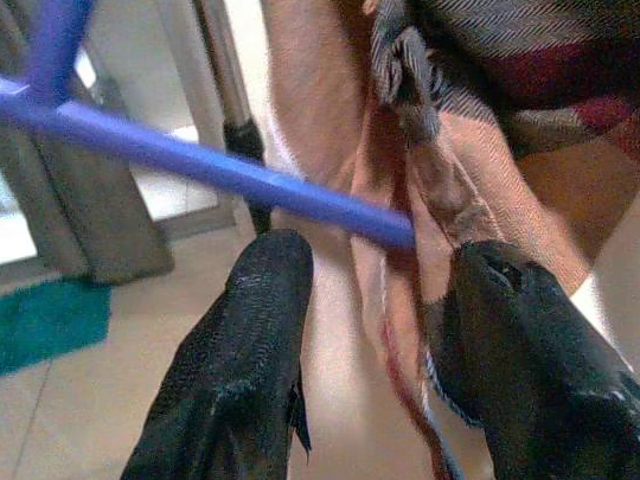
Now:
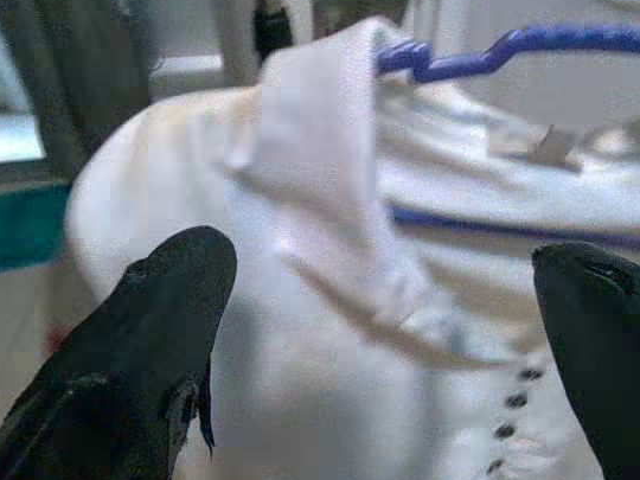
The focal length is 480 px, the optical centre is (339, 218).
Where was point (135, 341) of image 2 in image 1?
on the gripper
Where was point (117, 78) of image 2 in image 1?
[101, 172]
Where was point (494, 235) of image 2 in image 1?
hidden
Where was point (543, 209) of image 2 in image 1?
hidden
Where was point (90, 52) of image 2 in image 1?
[72, 151]
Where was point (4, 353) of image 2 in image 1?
[13, 463]
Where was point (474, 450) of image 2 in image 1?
out of view
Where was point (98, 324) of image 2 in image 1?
on the gripper
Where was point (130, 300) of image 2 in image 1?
on the gripper
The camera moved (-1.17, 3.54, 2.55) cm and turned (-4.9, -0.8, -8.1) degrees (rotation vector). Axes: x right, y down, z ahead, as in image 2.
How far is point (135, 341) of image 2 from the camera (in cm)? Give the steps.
Match in image 1: it moves with the camera, so can't triangulate
Depth ~ 6.7 cm
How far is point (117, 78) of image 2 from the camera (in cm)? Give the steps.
Match in image 1: (101, 172)
Lens distortion: small
Without the rotation = (101, 172) rotated by (4.9, 0.8, 8.1) degrees = (118, 98)
Disparity in y = 98 - 78 = 20 px
Pixels from centre = 98 - 218 = -120 px
Depth = (focal length * move down - pixels from centre * move ahead) / disparity = (480 * 3.54 - (-120) * 2.55) / 20 = (1699.2 - (-306)) / 20 = 2005.2 / 20 = 100.3 cm
